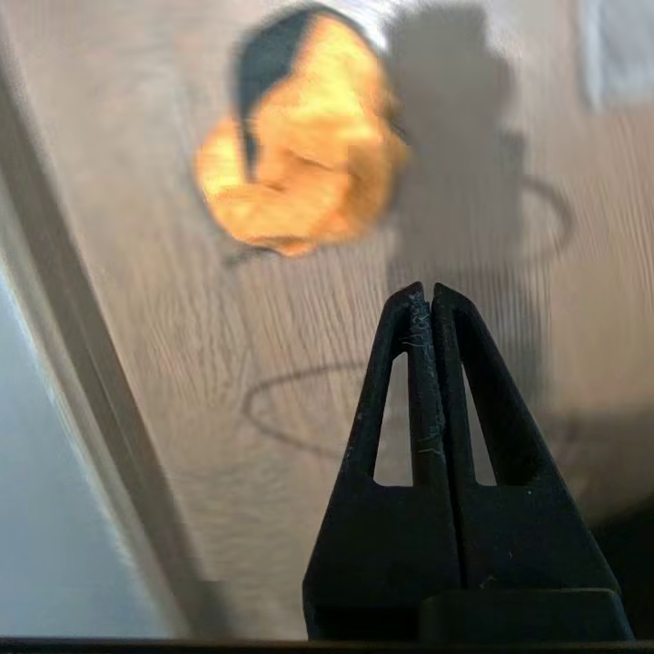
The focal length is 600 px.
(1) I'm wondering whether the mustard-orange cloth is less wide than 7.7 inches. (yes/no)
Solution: yes
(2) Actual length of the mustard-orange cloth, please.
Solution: around 6.2 inches
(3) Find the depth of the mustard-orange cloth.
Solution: around 15.0 inches
